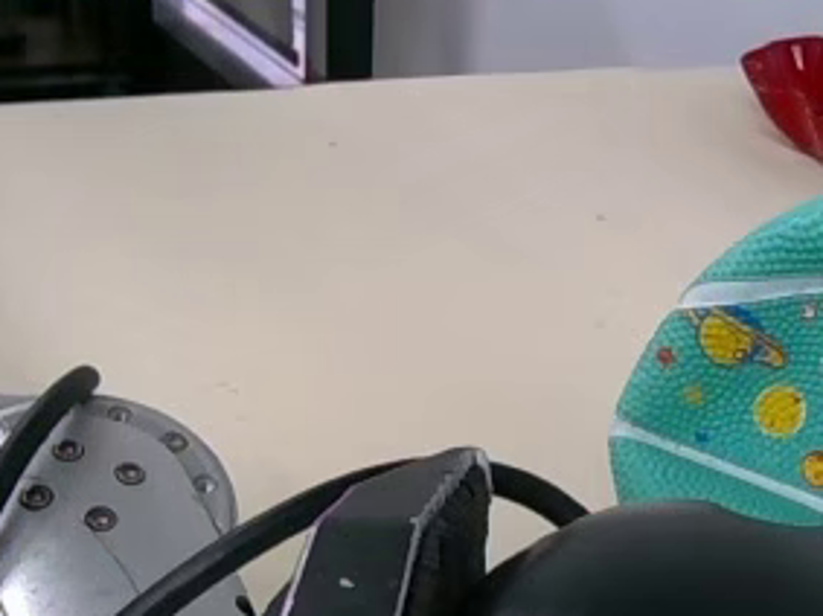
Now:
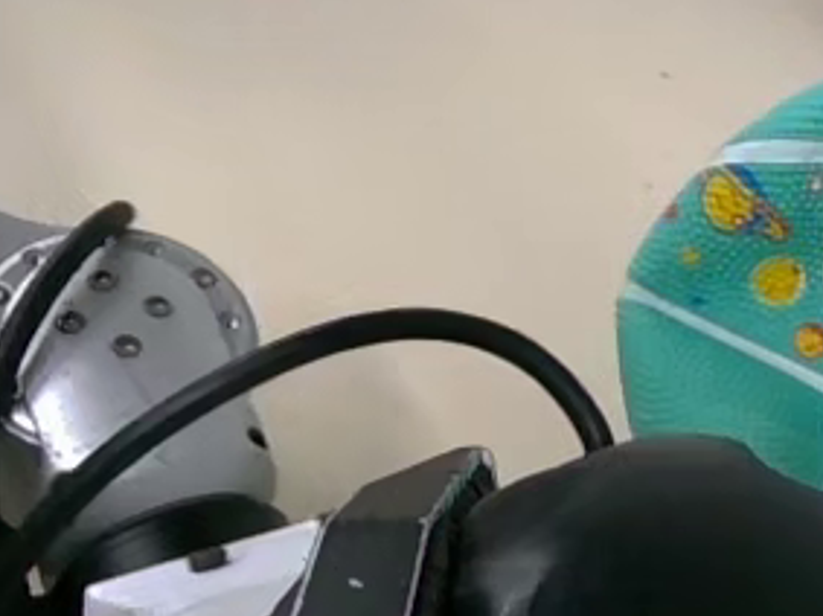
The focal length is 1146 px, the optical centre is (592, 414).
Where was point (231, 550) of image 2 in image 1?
out of view
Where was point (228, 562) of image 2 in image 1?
out of view
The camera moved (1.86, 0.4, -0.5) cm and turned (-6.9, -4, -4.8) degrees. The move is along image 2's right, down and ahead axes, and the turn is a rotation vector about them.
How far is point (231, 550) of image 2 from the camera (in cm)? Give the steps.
Match in image 1: out of view, so can't triangulate
Depth by eye ≈ 18.1 cm
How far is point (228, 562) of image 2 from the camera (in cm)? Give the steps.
Match in image 1: out of view, so can't triangulate
Depth by eye ≈ 17.8 cm
